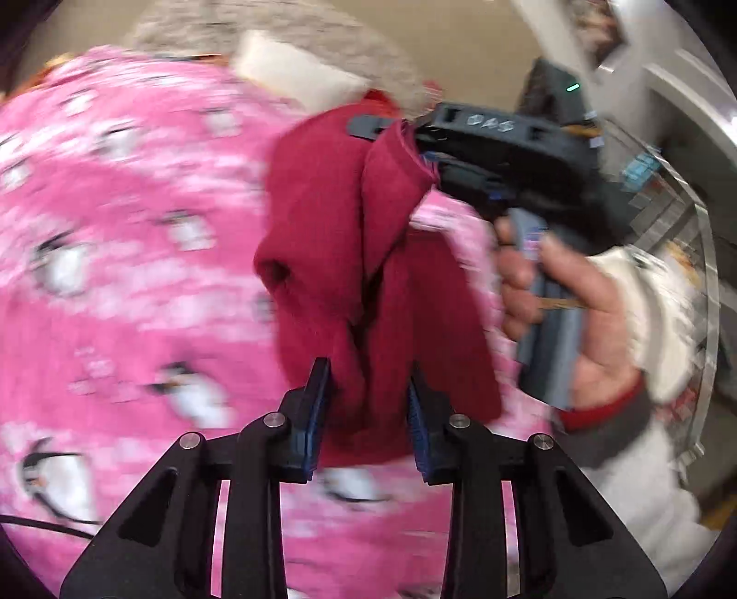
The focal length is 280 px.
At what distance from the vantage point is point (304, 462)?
0.222 ft

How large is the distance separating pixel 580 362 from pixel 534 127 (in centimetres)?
11.9

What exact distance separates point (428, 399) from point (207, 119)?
1.120 ft

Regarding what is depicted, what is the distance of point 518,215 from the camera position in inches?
4.80

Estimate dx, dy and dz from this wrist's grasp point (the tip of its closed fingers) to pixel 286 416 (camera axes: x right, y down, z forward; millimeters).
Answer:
(-24, 2, -50)

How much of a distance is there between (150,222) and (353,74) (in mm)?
879

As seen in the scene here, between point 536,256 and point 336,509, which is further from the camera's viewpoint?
point 336,509

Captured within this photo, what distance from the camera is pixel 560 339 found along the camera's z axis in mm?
122

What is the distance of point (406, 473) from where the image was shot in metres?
0.21

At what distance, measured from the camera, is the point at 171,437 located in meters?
0.12

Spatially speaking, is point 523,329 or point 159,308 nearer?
point 523,329

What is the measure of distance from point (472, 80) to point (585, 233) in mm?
1606

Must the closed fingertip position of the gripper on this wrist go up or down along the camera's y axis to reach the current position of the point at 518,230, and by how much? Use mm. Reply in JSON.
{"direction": "up", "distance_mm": 69}

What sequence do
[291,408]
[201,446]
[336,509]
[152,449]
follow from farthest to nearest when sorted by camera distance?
[336,509], [152,449], [291,408], [201,446]

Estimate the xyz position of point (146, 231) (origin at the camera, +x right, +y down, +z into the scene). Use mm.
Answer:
(-182, -57, 179)

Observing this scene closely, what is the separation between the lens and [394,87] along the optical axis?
82.3cm

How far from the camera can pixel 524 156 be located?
0.09 m

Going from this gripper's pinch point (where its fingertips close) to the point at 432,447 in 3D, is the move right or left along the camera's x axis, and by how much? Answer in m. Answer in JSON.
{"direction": "right", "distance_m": 0.020}

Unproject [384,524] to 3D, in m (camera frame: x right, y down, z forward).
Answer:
(0.015, 0.176, 0.169)

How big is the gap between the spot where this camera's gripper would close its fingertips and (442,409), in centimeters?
4.9

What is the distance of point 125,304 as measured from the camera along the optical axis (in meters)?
0.14

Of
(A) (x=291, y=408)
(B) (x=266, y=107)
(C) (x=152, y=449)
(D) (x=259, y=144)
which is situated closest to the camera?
(A) (x=291, y=408)

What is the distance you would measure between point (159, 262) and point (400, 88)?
40.93 inches

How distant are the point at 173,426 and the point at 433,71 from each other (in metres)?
1.57

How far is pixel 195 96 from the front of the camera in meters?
0.23

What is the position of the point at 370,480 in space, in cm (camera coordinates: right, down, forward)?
(0.4, 14.1, 18.9)
